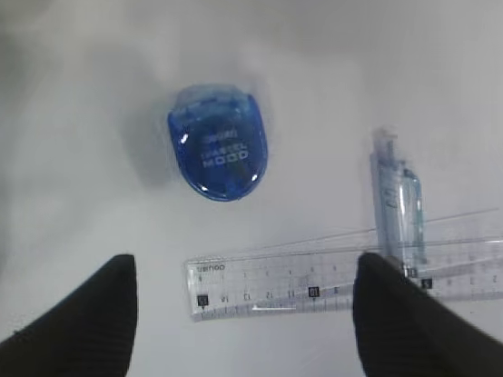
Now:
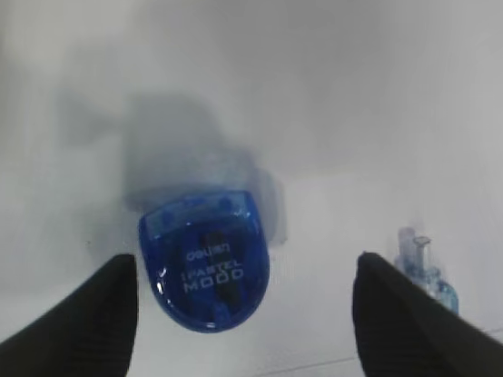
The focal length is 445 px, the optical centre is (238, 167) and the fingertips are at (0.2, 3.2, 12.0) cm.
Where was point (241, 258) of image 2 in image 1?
[246, 142]
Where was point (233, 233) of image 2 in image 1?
[240, 124]
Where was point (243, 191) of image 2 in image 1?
[246, 94]
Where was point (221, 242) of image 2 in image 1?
[230, 129]
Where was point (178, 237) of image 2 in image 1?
[197, 126]
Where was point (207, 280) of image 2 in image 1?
[220, 159]
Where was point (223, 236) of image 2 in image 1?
[232, 125]
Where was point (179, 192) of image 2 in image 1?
[197, 93]
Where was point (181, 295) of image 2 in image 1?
[200, 170]
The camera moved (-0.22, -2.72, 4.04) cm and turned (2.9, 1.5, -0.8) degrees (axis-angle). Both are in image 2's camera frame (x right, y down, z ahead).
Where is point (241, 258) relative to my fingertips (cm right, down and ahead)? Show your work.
Same point in image 1: (246, 142)
Lens distortion: small
With the camera's turn undone = (246, 142) rotated by (-2.9, -1.5, 0.8) degrees = (235, 165)
Shift in y = 165 - 258 = -93 px
Pixels from centre = 165 - 167 = -2 px
Depth = (focal length · move down - pixels from centre · move ahead) / shift = (445 · (-2.72) - (-2) · 4.04) / (-93) = (-1210.4 - (-8.08)) / (-93) = -1202.32 / (-93) = 12.9 cm
Right of the camera = (x - centre x) · depth / focal length = (241 - 238) · 12.9 / 445 = 0.1 cm
Down from the camera = (y - centre y) · depth / focal length = (258 - 167) · 12.9 / 445 = 2.6 cm
From the fingertips = (right, down, depth) - fingertips = (0.1, 2.6, 12.9) - (0.2, 3.2, 12.0) = (-0.1, -0.6, 0.9) cm
Between the fingers? maybe
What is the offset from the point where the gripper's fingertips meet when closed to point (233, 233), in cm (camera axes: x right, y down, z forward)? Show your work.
Same point in image 1: (240, 124)
Lens distortion: small
With the camera's turn undone = (240, 124) rotated by (-2.9, -1.5, 0.8) degrees = (229, 147)
Shift in y = 147 - 233 = -86 px
Pixels from centre = 147 - 167 = -20 px
Depth = (focal length · move down - pixels from centre · move ahead) / shift = (445 · (-2.72) - (-20) · 4.04) / (-86) = (-1210.4 - (-80.8)) / (-86) = -1129.6 / (-86) = 13.1 cm
Right of the camera = (x - centre x) · depth / focal length = (233 - 238) · 13.1 / 445 = -0.1 cm
Down from the camera = (y - centre y) · depth / focal length = (233 - 167) · 13.1 / 445 = 1.9 cm
From the fingertips = (right, down, depth) - fingertips = (-0.1, 1.9, 13.1) - (0.2, 3.2, 12.0) = (-0.3, -1.3, 1.1) cm
Between the fingers? maybe
